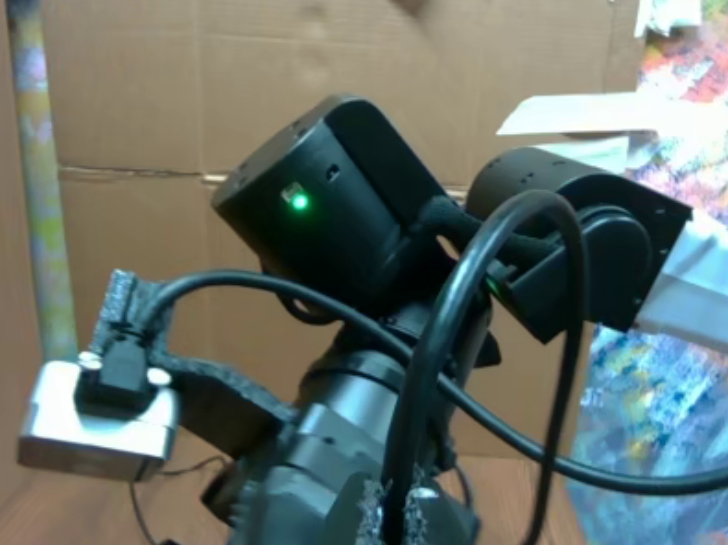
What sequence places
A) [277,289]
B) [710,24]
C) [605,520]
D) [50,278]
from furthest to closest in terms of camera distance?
[605,520] > [50,278] > [710,24] > [277,289]

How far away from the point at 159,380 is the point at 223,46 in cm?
73.0

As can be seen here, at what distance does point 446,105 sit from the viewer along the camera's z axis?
32.32 inches

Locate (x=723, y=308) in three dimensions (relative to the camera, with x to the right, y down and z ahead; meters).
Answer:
(0.163, 0.016, 0.261)

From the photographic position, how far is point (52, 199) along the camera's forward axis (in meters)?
0.902

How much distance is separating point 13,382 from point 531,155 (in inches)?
32.81

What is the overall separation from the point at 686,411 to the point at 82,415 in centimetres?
101.4

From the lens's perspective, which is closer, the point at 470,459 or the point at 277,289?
the point at 277,289

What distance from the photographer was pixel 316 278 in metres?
0.224

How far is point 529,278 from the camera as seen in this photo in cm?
21.8

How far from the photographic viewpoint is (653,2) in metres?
0.761

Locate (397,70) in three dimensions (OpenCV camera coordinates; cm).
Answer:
(4.6, -27.1, 81.2)

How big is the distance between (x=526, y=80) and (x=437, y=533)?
2.671 feet

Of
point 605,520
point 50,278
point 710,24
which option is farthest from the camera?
point 605,520

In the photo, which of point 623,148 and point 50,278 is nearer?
point 623,148

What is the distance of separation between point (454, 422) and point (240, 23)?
675mm

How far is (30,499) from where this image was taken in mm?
850

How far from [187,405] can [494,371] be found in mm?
802

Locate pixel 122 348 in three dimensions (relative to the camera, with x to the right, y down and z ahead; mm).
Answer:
(-72, 23, 183)

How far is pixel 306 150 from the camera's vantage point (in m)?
0.209

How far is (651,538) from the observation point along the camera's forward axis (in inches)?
40.91

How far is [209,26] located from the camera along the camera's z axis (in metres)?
0.817

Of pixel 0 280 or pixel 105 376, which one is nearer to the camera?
pixel 105 376
